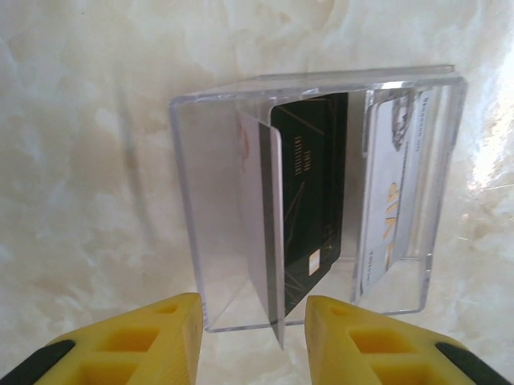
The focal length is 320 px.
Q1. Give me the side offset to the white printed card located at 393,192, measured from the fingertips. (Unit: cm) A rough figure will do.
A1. Right by 6 cm.

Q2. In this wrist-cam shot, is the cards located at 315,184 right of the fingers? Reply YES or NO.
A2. YES.

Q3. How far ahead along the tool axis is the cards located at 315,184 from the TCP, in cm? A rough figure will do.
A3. 6 cm.

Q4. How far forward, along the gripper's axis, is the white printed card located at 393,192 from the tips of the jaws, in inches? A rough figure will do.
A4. 2 in.

